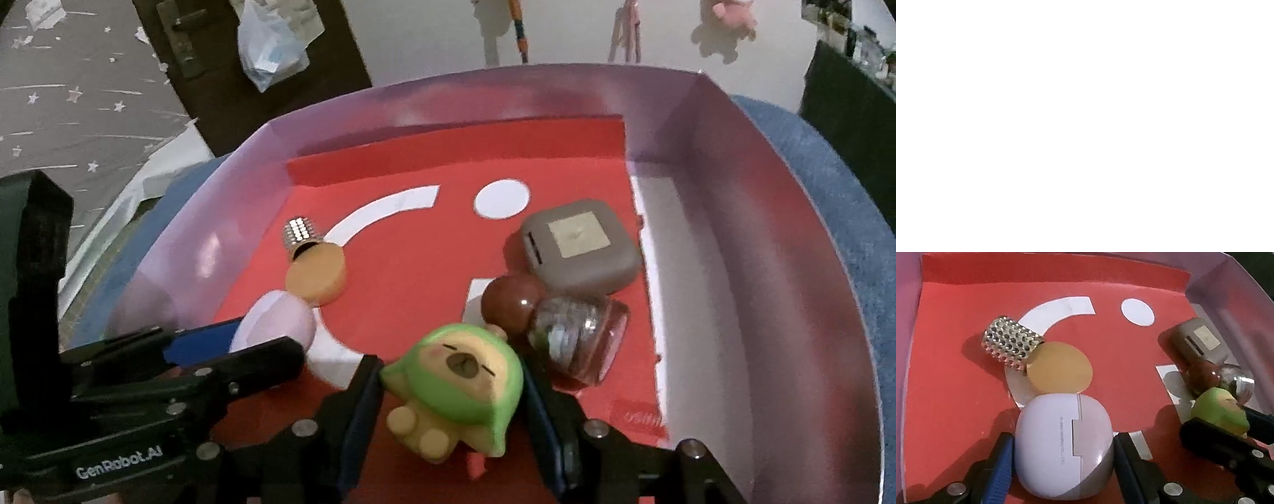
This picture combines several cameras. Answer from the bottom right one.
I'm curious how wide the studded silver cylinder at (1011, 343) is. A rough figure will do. Around 28 millimeters.
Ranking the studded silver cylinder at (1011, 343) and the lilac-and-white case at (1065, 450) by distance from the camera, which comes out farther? The studded silver cylinder.
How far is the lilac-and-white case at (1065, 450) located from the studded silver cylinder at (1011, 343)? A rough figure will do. Around 66 millimeters.
